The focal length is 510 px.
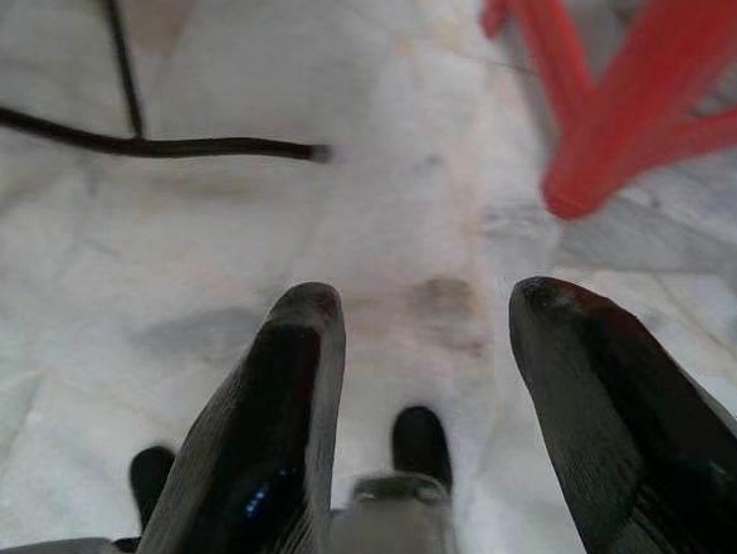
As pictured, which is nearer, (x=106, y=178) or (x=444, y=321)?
(x=444, y=321)

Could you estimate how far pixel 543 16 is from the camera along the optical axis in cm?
56.5

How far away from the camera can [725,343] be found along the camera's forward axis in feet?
2.106

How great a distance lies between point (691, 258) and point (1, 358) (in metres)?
0.948

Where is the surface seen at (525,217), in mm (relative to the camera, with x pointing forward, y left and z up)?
(683, -210, 80)

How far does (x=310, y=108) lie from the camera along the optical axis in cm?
79.1

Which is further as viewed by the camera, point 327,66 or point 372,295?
point 327,66

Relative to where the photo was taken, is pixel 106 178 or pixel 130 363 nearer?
pixel 130 363

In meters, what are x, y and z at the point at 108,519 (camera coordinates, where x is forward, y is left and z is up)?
(0.659, 0.332, -0.310)

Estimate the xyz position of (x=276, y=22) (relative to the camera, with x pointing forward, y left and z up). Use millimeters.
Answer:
(843, 153, 422)

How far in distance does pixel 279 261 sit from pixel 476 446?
1.153ft

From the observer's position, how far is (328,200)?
0.723m

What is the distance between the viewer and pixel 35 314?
2.405ft

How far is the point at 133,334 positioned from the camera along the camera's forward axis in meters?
0.703

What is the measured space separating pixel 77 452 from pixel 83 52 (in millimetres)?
643

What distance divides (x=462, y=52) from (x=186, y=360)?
1.937 feet

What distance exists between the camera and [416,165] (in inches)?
28.18

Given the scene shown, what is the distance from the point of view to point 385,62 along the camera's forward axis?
0.783 metres

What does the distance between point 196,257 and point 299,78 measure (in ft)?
1.084

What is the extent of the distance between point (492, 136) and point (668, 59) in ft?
1.060

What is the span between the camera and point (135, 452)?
67.0cm
